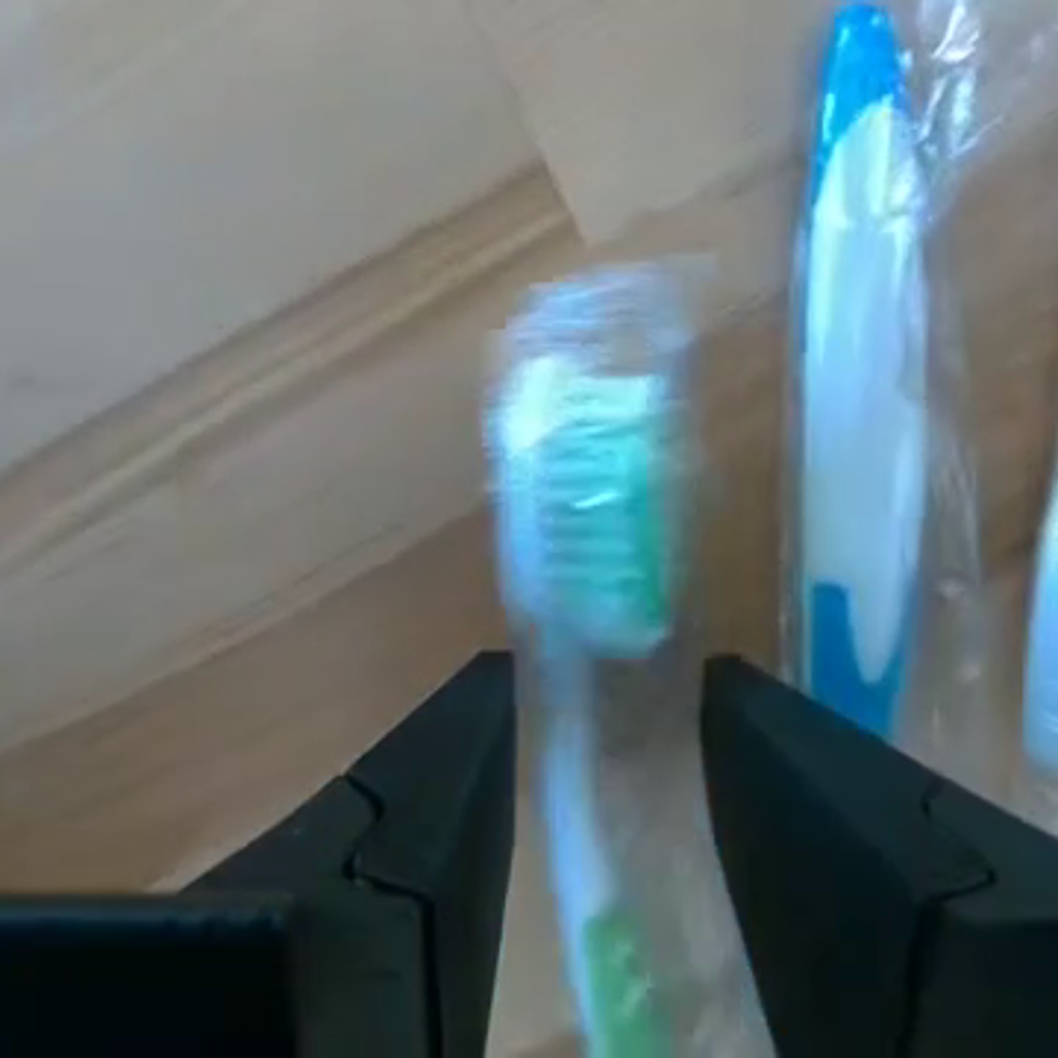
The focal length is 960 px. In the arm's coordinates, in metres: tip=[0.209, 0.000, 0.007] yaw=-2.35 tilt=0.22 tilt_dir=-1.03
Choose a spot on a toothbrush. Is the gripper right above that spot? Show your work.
Toothbrush: at (862, 292)
Going straight down, the gripper lands at: (591, 686)
Gap right in the picture ≈ 0.028 m
Gap up in the picture ≈ 0.046 m
Picture right, in the arm's axes = (cos(yaw), sin(yaw)) = (cos(-2.35), sin(-2.35)) = (-0.703, -0.711)
Picture up, in the arm's axes = (-sin(yaw), cos(yaw)) = (0.711, -0.703)
Move = gap right × picture right + gap up × picture up = 0.028 × (-0.703, -0.711) + 0.046 × (0.711, -0.703) = (0.013, -0.052) m
Target = tip + move = (0.209, 0.000) + (0.013, -0.052) = (0.222, -0.052) m
Length of the move = √(0.013² + (-0.052)²) = 0.054 m
Lined up (within 0.02 m)? 0.054 ≥ 0.02, so no
